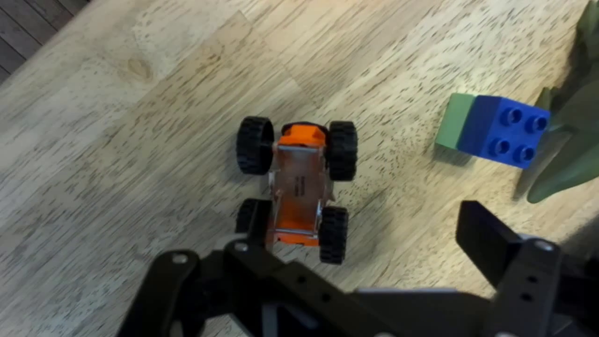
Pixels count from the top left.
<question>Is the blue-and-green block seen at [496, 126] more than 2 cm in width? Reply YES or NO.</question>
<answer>YES</answer>
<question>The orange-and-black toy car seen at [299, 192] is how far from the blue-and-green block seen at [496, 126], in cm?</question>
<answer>around 10 cm</answer>
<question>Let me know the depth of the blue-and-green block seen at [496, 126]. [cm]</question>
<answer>around 17 cm</answer>
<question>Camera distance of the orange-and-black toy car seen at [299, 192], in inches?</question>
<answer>around 6 in</answer>
